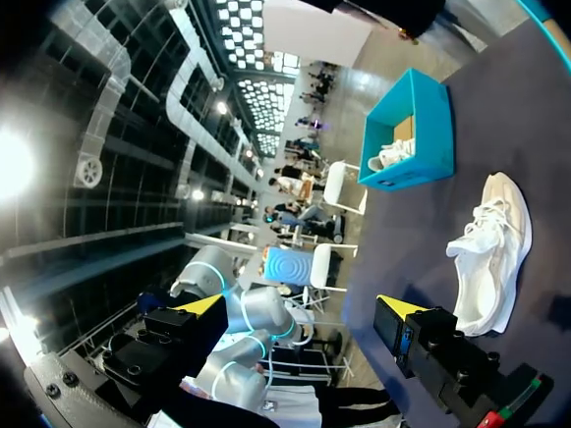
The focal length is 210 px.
1. From the camera's viewpoint, is pixel (195, 186) closer in than pixel (298, 288)? (yes/no)
No
2. How far is pixel (243, 208) from me, looking through this camera in feet? Leave out the unit.
23.8
3. Compared with pixel (364, 100), is pixel (131, 256) closer to the camera? (yes/no)
No
4. I want to know how far pixel (227, 117) is from the camera. [feet] Leave out the unit.
23.8
5. Between pixel (364, 100) and pixel (298, 288), how far is it in feet? Leave out the unit.
13.2
6. For this image, determine the depth of pixel (144, 247). [feet] Leave out the unit.
16.4
